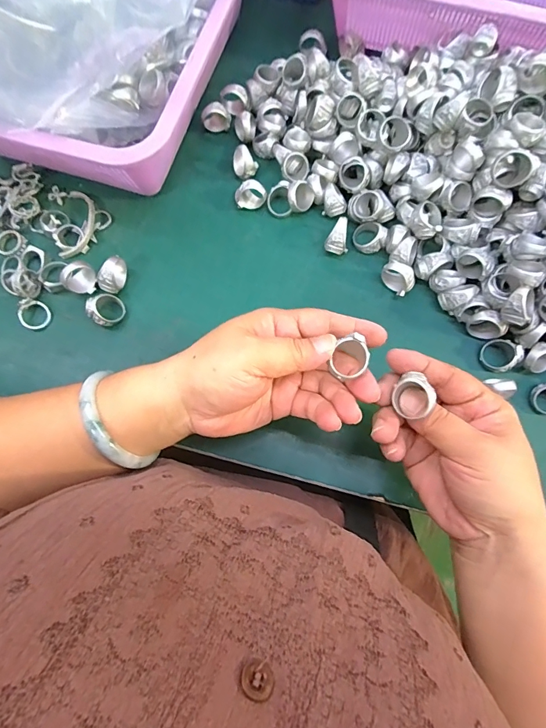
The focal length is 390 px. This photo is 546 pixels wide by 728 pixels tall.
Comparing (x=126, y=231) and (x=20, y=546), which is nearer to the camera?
(x=20, y=546)

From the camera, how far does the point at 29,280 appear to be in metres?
0.317

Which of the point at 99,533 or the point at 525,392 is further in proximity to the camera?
the point at 525,392

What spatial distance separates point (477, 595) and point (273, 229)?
0.308m

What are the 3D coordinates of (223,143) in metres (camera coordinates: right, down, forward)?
(-0.047, -0.211, 0.372)

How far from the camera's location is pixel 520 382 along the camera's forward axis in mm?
314

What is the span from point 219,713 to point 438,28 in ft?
1.645

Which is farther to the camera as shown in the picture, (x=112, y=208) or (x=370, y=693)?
(x=112, y=208)

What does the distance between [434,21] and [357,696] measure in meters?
0.486

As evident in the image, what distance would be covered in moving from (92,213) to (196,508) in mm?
275

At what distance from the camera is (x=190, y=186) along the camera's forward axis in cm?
36.0

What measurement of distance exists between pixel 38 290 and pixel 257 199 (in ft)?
0.658

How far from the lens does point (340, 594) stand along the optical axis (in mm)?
180

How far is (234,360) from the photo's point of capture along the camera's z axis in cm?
21.0

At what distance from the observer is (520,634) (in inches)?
8.59

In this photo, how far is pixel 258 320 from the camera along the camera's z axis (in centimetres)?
23.3

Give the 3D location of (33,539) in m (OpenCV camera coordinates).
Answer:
(-0.102, 0.075, 0.166)

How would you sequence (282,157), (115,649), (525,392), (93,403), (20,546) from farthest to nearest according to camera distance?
(282,157) > (525,392) > (93,403) > (20,546) > (115,649)

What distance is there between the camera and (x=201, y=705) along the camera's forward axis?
13.2 centimetres

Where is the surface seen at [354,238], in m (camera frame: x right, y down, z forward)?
(0.072, -0.110, 0.342)

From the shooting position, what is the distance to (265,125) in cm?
35.0

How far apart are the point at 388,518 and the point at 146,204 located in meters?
0.357

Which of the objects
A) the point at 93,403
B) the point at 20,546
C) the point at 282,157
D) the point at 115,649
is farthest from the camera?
the point at 282,157
